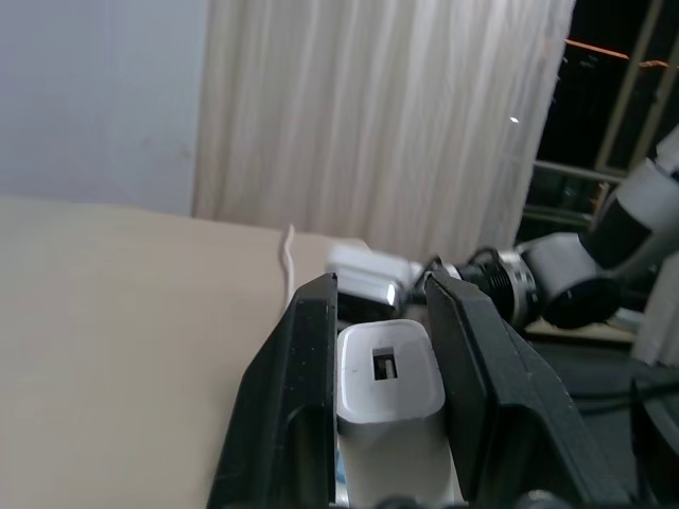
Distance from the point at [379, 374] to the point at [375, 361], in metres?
0.004 metres
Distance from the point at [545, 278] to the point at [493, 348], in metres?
0.311 metres
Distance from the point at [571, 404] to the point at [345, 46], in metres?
1.597 metres
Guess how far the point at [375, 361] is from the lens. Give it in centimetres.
8.4 centimetres
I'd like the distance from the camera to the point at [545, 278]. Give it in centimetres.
34.3 centimetres
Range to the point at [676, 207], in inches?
11.7 inches
